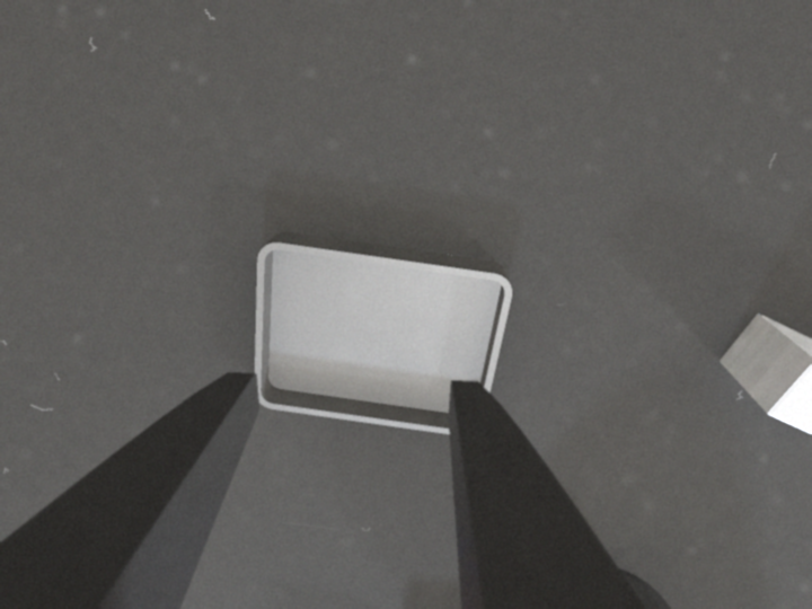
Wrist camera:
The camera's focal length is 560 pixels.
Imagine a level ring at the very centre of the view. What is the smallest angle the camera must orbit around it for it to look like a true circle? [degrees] 24
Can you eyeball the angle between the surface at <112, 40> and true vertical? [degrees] 90
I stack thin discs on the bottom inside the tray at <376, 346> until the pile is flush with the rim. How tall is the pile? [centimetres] 1
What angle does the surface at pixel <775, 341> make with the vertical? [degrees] 0
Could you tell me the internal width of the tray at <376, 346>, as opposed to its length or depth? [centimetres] 6
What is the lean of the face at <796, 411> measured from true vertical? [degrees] 90
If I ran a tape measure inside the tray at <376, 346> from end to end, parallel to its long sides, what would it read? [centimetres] 8
